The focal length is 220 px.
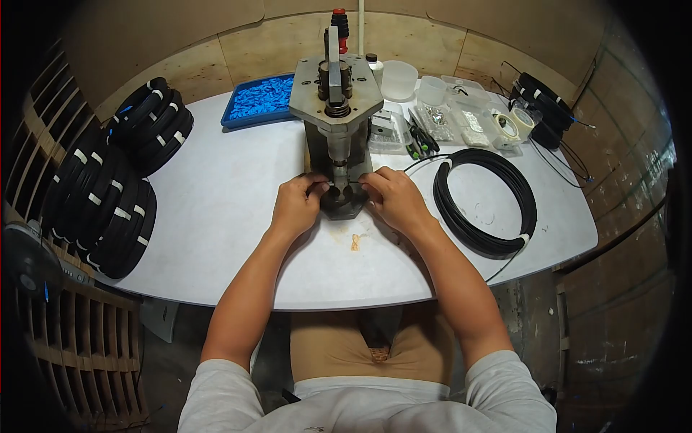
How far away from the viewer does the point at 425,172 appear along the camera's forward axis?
19.74 inches

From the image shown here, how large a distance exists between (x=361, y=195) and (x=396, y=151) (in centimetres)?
16.7

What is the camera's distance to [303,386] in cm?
39.7

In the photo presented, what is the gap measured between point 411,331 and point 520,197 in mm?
449

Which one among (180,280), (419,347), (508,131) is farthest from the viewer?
(508,131)

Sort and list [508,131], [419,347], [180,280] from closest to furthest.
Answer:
[180,280] < [419,347] < [508,131]

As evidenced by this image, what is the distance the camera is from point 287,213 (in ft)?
1.159

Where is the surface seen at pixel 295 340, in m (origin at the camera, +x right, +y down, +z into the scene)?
(-0.116, 0.290, 0.466)

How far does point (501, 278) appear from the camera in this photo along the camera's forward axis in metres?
0.379

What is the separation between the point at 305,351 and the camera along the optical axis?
433 mm

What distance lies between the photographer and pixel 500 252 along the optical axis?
0.384 m

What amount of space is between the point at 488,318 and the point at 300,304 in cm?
32.6

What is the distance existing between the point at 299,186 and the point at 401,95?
49.3 centimetres

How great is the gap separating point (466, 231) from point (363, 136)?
0.921 feet

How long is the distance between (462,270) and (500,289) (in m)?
1.101

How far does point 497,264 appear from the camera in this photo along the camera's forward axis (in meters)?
0.386

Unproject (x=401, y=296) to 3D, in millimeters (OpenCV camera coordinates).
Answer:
(101, 138, 368)

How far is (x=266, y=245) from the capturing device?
345mm

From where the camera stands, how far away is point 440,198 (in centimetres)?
44.1

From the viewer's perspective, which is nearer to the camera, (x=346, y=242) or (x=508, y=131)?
(x=346, y=242)

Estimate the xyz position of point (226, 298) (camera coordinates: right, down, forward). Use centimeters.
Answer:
(-18.8, 12.9, 30.4)

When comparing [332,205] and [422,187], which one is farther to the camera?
[422,187]
